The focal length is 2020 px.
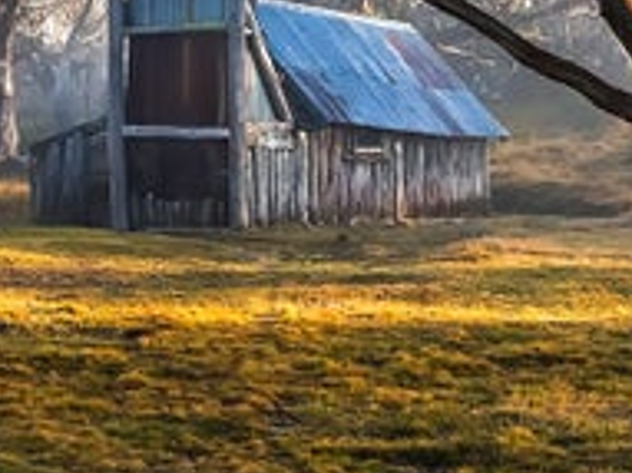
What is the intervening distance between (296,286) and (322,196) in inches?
406

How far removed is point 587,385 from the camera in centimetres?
1301

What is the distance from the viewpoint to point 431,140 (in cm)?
3354

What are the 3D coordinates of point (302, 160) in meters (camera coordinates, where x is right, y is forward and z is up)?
(-0.17, 29.83, 1.13)

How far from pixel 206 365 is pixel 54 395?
1.63 m

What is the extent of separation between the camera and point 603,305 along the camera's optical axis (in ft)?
58.8

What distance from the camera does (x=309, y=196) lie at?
2998 centimetres

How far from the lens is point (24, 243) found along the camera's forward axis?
25.2 m

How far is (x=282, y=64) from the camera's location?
30097mm

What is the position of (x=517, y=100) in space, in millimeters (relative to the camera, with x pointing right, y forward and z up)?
(5302, 52590, 3555)

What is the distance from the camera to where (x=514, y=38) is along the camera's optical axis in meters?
8.64

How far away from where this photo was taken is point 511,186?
122ft

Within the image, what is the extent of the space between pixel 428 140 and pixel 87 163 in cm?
640

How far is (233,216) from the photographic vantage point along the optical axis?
1114 inches

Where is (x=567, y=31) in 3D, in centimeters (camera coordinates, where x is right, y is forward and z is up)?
(806, 6413, 656)
